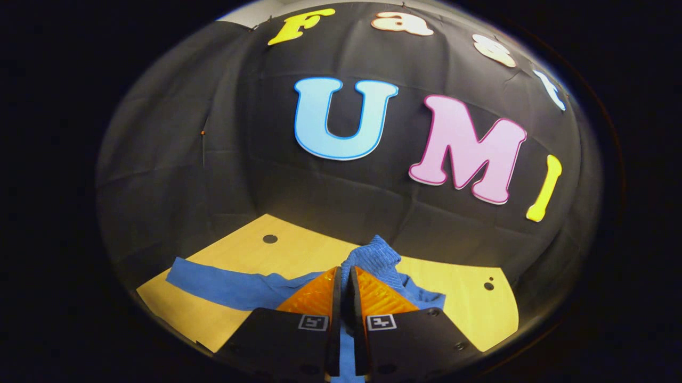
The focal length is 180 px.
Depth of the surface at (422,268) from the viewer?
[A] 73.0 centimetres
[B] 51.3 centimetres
B
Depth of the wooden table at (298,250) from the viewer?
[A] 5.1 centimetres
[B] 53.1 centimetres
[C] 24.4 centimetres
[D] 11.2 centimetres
B
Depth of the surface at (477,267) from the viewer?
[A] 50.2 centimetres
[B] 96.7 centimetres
A
